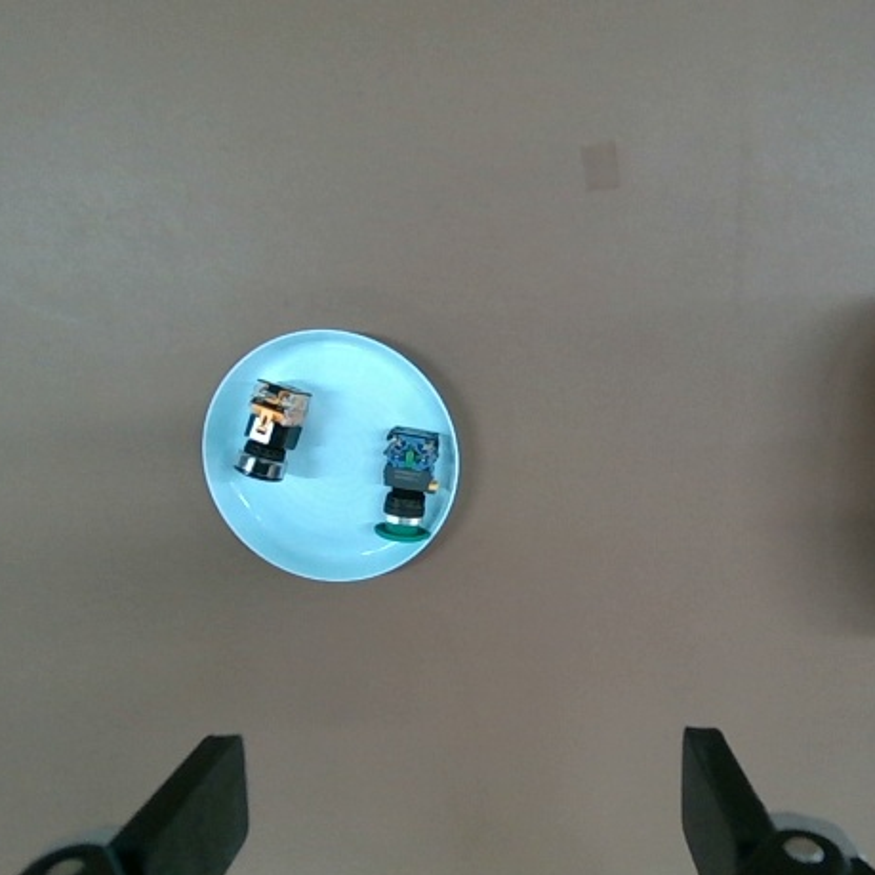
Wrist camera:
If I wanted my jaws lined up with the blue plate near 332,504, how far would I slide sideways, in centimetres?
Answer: Left: 12.5 centimetres.
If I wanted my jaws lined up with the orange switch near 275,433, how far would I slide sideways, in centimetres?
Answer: Left: 15.3 centimetres.
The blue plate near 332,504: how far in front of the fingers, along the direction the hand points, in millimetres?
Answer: 383 millimetres.
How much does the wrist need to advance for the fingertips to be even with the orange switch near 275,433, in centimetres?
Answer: 34.2 centimetres.
